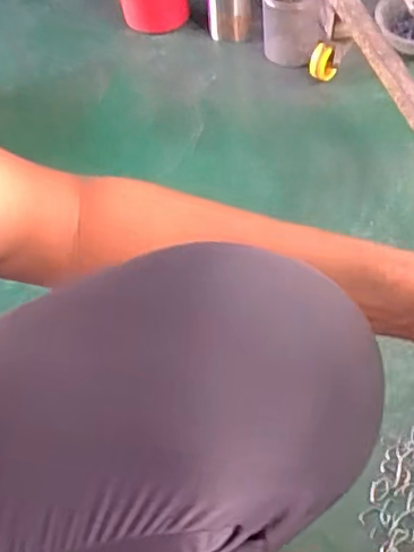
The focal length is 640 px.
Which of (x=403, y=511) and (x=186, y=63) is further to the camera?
(x=186, y=63)

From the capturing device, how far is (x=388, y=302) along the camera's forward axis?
1.160 ft

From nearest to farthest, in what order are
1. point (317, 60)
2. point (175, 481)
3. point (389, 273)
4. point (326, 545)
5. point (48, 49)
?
point (175, 481), point (389, 273), point (326, 545), point (317, 60), point (48, 49)

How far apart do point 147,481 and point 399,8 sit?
1123 millimetres

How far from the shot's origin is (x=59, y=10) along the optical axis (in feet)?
4.210

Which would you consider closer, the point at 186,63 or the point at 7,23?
the point at 186,63

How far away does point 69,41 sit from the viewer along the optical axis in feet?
4.047

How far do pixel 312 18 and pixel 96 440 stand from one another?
3.399 feet

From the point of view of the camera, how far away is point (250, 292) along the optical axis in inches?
10.17

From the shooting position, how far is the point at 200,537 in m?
0.253

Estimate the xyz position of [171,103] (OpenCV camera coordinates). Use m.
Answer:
(-0.064, -0.309, 1.138)

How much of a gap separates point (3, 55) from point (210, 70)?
16.96 inches

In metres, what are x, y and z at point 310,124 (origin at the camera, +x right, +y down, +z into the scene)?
(0.178, -0.260, 1.075)

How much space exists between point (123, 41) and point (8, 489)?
1.082 m

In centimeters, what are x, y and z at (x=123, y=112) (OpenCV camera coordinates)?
(-14.7, -29.2, 114.0)

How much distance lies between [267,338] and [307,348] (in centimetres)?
1.6

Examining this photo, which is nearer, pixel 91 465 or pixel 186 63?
pixel 91 465

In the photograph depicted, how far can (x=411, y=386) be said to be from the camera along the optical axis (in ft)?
2.574

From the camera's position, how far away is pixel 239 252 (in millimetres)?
269

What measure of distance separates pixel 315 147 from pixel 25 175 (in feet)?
2.434

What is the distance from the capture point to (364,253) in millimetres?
360

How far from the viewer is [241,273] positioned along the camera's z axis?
263 mm

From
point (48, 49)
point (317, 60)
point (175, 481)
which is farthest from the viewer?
point (48, 49)
